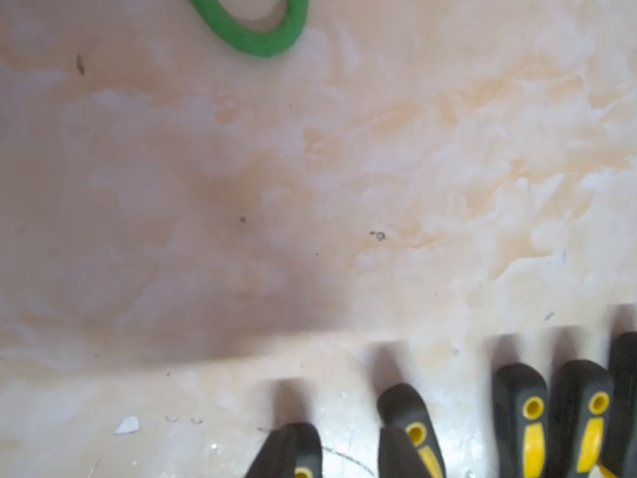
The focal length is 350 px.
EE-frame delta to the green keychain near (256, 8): left 0.02m; up 0.10m; forward 0.06m
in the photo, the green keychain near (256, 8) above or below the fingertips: above
